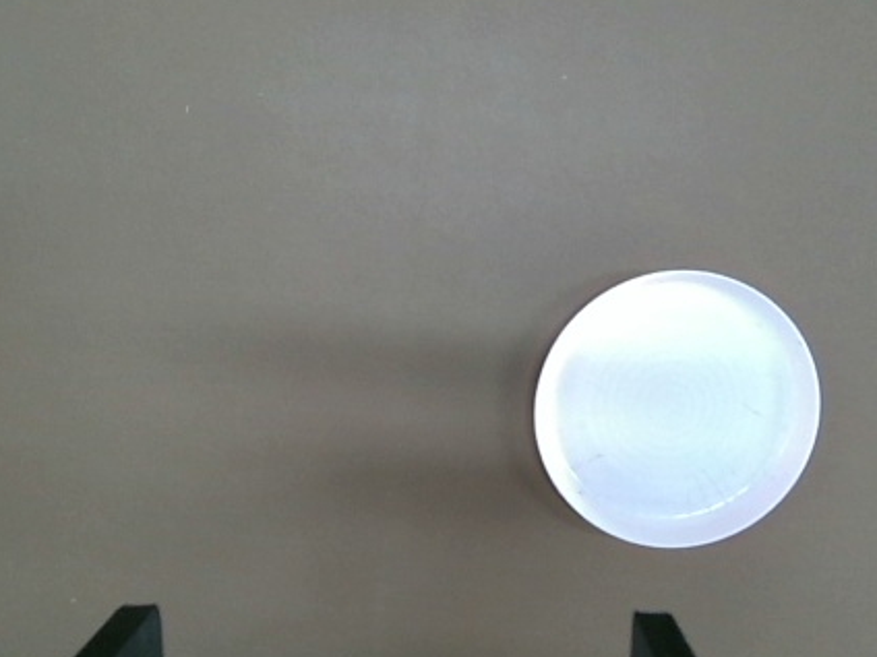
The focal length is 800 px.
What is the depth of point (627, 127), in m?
0.506
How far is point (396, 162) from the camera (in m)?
0.511
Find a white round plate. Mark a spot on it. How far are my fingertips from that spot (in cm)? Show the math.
Where the fingertips would meet: at (403, 631), depth ≈ 16.4 cm
White round plate: at (679, 383), depth ≈ 52.6 cm
Ahead = object depth − fingertip depth = 52.6 − 16.4 = 36.2 cm
Right of the fingertips ≈ 15.7 cm
Down from the fingertips ≈ -3.1 cm
Distance = √(ahead² + right² + down²) = √(36.2² + 15.7² + (-3.1)²) = 39.6 cm
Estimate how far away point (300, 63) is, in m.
0.502
